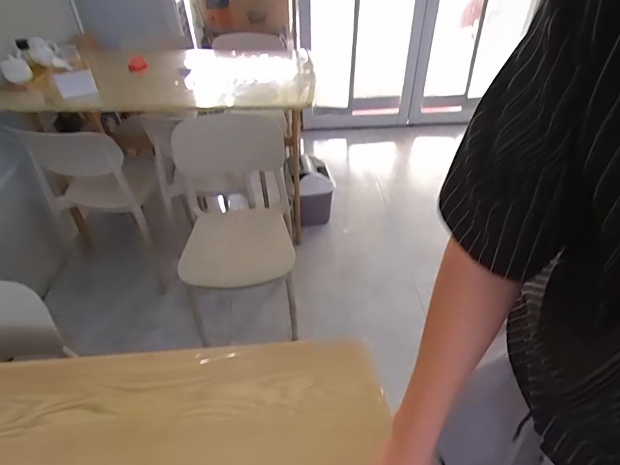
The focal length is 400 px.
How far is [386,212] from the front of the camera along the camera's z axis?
2148 mm

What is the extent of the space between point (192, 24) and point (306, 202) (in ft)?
4.499

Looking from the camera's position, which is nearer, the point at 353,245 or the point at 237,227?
the point at 237,227

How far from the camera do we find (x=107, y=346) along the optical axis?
1.377m

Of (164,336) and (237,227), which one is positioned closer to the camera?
(237,227)

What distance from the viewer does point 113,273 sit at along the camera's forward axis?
5.944 ft

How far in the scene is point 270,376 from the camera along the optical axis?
0.669 metres

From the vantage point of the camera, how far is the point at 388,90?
2602 mm

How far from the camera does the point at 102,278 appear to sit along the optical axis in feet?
5.838

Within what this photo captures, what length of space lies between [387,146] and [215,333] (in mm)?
1736

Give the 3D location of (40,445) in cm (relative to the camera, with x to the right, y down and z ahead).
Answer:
(-38.6, 30.7, 59.6)

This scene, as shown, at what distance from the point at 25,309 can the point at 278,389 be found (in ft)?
1.737

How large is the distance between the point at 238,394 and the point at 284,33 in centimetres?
238.1

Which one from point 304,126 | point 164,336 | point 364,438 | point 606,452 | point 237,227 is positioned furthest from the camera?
point 304,126

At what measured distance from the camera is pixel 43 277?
63.88 inches

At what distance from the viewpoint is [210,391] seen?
2.144 feet

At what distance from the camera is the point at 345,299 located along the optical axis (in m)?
1.638

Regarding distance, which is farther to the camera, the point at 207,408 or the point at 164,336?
the point at 164,336

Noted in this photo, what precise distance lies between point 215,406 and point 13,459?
0.273 m

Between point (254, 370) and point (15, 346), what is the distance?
555 millimetres

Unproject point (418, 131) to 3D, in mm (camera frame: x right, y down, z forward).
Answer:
(760, -705, 2722)

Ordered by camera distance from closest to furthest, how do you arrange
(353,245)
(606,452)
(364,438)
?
(606,452) → (364,438) → (353,245)

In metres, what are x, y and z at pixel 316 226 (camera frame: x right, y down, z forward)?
(0.036, -0.032, 1.976)
